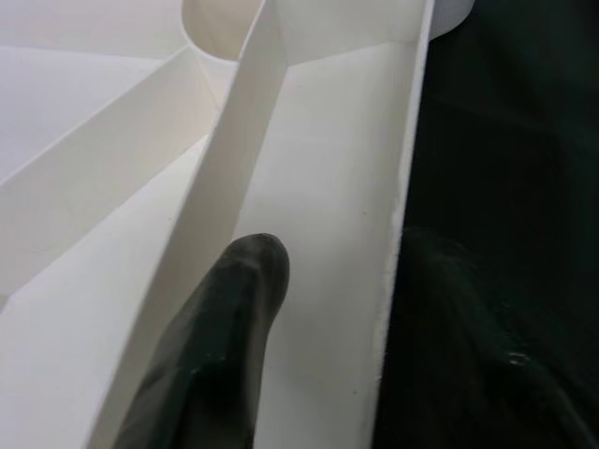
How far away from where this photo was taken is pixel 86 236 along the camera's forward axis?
0.589 ft

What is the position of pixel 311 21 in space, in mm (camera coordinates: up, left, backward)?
(96, -4, -179)

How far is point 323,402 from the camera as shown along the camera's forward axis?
0.249 ft

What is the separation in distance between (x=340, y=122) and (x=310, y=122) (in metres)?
0.014

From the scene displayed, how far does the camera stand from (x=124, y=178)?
0.175 metres

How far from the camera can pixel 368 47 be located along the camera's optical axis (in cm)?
18.9

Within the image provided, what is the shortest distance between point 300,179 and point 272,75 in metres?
0.056

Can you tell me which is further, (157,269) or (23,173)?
(23,173)

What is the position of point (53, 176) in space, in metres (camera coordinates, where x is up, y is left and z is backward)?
(0.020, 0.106, -0.160)

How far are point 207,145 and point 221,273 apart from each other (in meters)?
0.072

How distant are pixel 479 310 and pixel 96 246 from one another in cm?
16.9

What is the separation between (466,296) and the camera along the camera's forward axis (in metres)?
0.065

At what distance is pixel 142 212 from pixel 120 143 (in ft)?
0.105

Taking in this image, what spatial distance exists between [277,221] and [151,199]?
0.065 m

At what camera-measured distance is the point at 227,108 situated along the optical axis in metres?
0.145

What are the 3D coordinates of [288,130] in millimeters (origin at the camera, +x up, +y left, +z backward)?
(43, 7, -178)

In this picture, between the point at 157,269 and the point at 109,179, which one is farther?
the point at 109,179

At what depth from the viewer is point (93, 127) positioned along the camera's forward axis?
0.159m

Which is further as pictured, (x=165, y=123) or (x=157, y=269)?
(x=165, y=123)

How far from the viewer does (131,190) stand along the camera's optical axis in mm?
181

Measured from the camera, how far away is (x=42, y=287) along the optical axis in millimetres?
174
